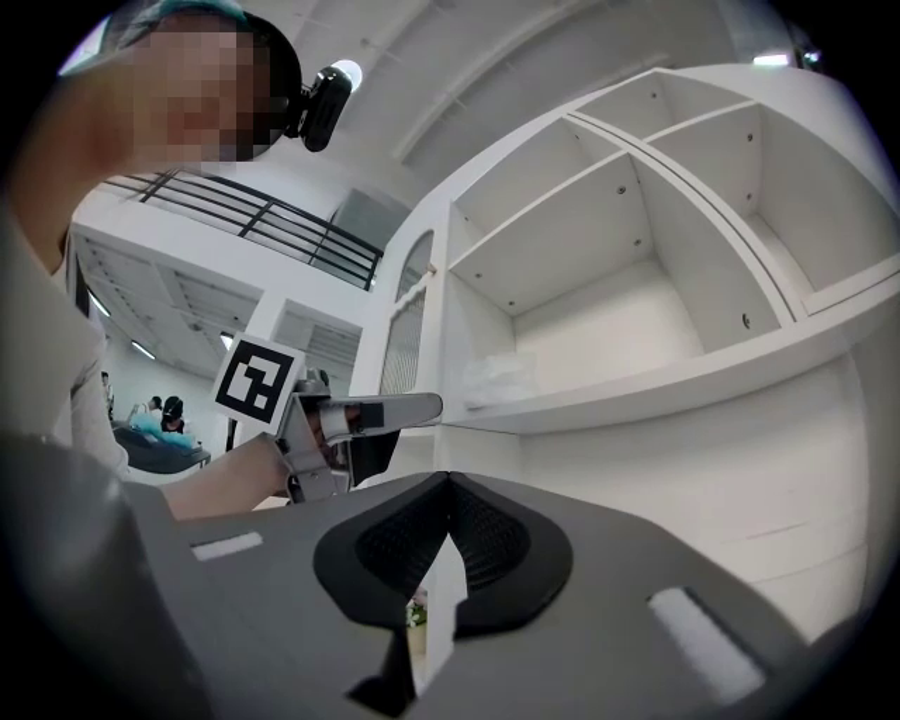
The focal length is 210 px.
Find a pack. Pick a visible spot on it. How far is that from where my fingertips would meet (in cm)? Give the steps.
Where the fingertips would meet: at (436, 460), depth: about 10.7 cm
Pack: at (499, 376), depth: about 25.3 cm
Forward = object depth - fingertip depth = 25.3 - 10.7 = 14.6 cm
Right of the fingertips: about 6.8 cm
Down from the fingertips: about -3.4 cm
Distance = sqrt(forward^2 + right^2 + down^2) = sqrt(14.6^2 + 6.8^2 + (-3.4)^2) = 16.5 cm
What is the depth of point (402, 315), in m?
0.54
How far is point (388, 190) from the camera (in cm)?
294.8
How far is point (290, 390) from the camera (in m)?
0.13
